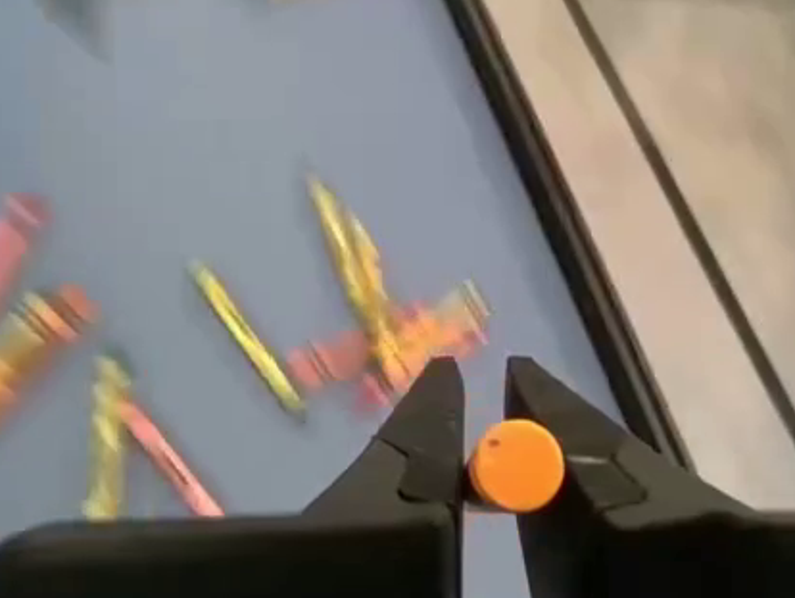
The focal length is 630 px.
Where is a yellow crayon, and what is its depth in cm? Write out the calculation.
Position in the image: (221, 302)
Opposite edges: (193, 263), (302, 416)
Apparent span = sqrt((302 - 193)^2 + (416 - 263)^2) = 188 px
Real span: about 9.5 cm
Depth = focal length * real span / apparent span = 630 * 9.5 / 188 = 31.8 cm
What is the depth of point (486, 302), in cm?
37.4
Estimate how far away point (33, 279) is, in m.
0.285
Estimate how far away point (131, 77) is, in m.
0.346
